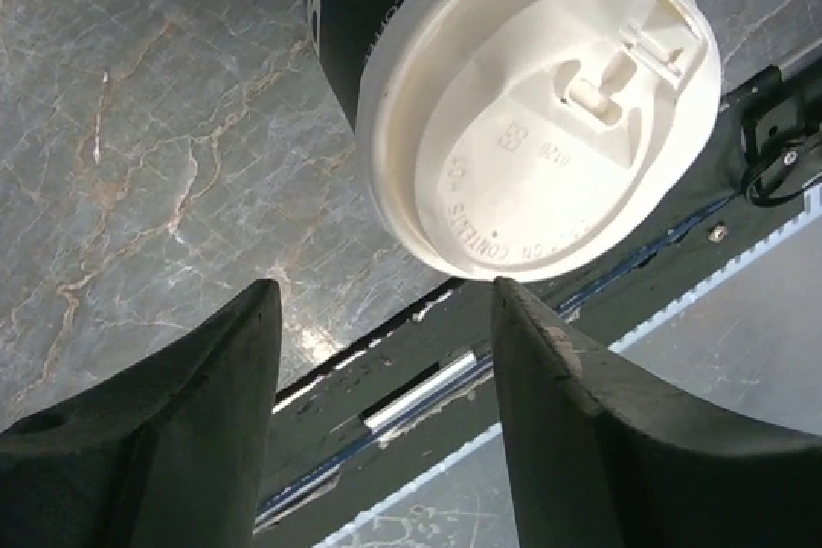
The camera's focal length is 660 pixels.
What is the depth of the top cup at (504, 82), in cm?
14.1
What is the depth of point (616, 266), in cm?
36.7
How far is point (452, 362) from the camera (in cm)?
35.8
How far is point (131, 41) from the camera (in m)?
0.22
